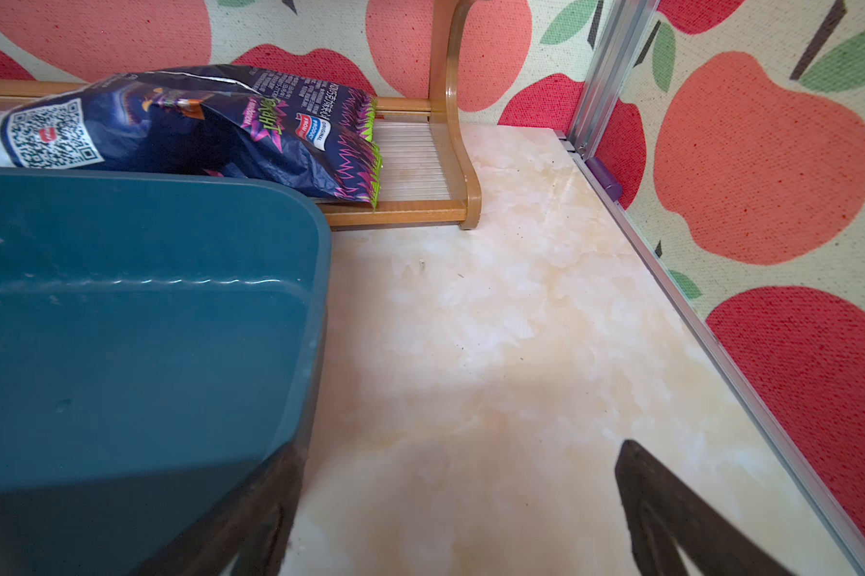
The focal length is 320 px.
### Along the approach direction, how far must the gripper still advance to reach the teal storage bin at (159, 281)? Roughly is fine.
11 cm

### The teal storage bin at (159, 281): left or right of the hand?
left

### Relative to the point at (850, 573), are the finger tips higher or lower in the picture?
higher

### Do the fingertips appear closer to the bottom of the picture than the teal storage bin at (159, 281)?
yes

